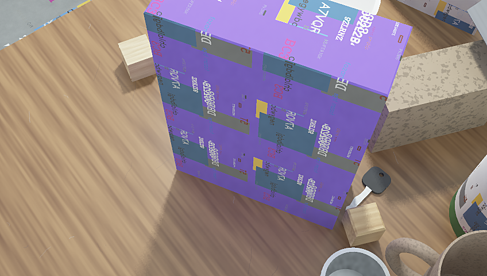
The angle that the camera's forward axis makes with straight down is 28°.
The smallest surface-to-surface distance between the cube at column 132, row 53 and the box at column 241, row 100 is 67 millimetres.
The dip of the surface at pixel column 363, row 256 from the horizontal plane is 87°.
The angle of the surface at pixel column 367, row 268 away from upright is 5°.
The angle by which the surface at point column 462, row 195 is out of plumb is 0°.
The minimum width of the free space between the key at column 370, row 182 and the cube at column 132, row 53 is 205 millimetres.
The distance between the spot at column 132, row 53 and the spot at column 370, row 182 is 233 millimetres.
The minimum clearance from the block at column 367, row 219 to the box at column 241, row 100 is 4 millimetres.
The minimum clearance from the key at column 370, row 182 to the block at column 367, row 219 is 5 millimetres.
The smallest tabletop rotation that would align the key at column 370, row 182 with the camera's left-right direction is 45°.
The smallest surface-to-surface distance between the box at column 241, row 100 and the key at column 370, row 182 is 4 millimetres.
